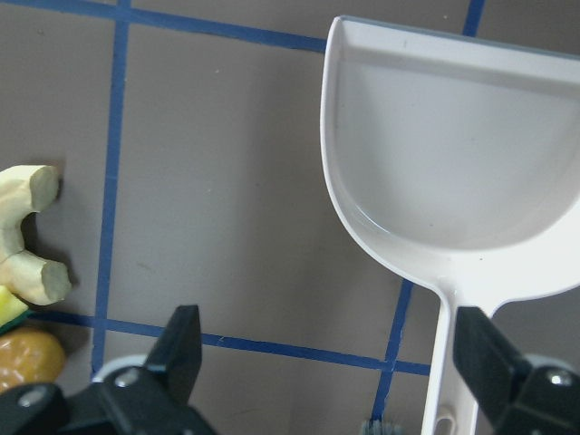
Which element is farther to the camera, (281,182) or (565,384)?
(281,182)

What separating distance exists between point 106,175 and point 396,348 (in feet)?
0.841

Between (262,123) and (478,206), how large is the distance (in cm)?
16.9

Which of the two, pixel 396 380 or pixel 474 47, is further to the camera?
pixel 396 380

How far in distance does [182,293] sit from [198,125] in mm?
128

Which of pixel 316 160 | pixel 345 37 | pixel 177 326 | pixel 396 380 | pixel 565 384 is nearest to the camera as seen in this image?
pixel 565 384

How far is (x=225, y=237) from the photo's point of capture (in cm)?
31.6

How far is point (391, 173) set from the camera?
30.7 centimetres

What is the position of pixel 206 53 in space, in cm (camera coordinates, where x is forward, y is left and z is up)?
(29.3, 6.1, 11.4)

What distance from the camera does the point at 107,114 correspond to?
0.987 feet

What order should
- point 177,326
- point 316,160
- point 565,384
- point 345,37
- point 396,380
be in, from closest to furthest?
point 565,384 → point 177,326 → point 345,37 → point 316,160 → point 396,380

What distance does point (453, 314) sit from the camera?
27.0 centimetres

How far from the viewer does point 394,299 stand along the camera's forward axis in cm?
32.2

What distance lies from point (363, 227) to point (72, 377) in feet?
0.853

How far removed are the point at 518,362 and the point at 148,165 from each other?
0.886 ft

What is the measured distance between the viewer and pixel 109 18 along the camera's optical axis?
29.1 cm

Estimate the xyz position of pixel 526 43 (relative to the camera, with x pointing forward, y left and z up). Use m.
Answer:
(0.292, -0.163, 0.121)

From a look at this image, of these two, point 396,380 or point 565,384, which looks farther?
point 396,380

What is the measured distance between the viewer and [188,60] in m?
0.294

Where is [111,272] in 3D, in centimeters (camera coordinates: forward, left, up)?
(32.1, 13.9, -4.3)

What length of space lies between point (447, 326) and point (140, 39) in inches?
11.15

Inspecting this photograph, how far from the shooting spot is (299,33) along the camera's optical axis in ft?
0.957

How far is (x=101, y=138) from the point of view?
0.997ft
